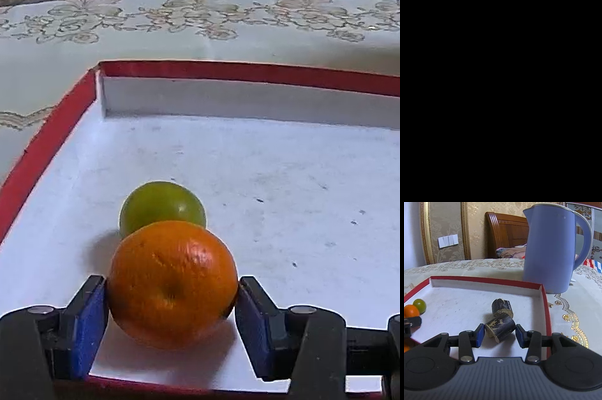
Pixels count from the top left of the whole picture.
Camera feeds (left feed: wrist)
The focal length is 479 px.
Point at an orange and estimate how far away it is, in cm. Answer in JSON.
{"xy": [171, 284], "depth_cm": 13.4}
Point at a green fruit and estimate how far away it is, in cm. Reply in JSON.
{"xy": [162, 206], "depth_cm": 17.3}
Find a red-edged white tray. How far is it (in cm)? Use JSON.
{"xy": [336, 87], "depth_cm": 26.7}
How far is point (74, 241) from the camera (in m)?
0.209
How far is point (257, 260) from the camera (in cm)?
19.9
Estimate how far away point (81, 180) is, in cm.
24.4
